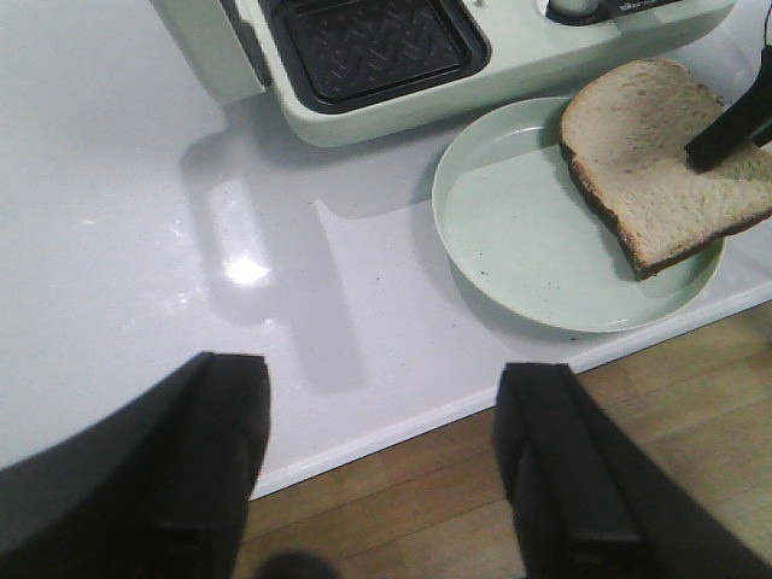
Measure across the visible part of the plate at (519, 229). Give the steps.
Physical span ≈ 17.8 cm
Edge pixels: (459, 134), (658, 319)
Apparent span = sqrt((658 - 459)^2 + (319 - 134)^2) = 272 px
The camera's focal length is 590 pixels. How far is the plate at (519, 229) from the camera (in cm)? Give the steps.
Distance from the camera = focal length * physical span / apparent span = 590 * 17.8 / 272 = 38.6 cm
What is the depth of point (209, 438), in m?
0.09
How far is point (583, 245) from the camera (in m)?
0.39
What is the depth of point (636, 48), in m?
0.43
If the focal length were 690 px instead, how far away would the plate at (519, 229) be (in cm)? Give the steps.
Distance from the camera = focal length * physical span / apparent span = 690 * 17.8 / 272 = 45.2 cm
